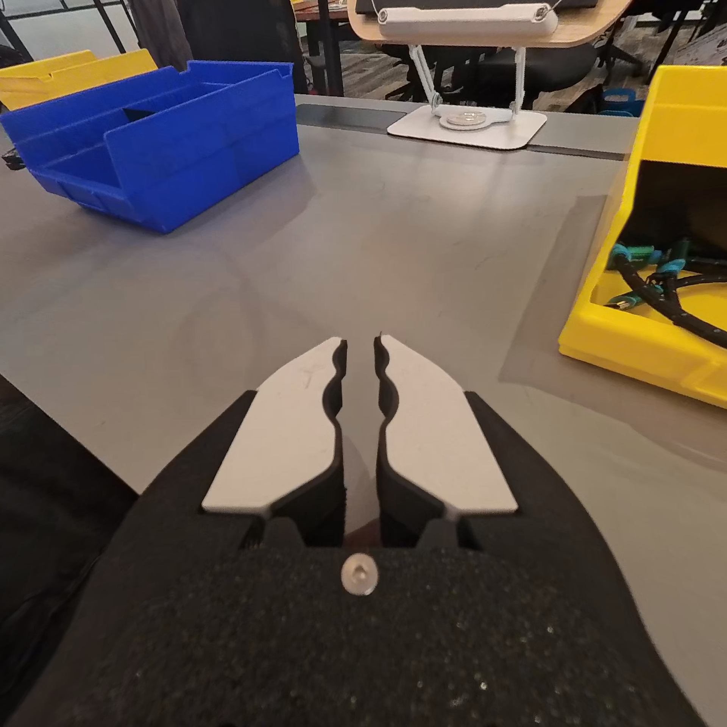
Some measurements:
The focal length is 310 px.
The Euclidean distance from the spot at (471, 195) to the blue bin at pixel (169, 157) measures 34 cm.
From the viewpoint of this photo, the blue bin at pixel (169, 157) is 33 cm away.
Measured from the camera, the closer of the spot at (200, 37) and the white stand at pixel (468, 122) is the white stand at pixel (468, 122).
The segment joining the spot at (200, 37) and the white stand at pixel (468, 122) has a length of 156 cm.
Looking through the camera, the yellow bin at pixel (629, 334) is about 16 cm away.
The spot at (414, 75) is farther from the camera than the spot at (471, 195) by 205 cm.
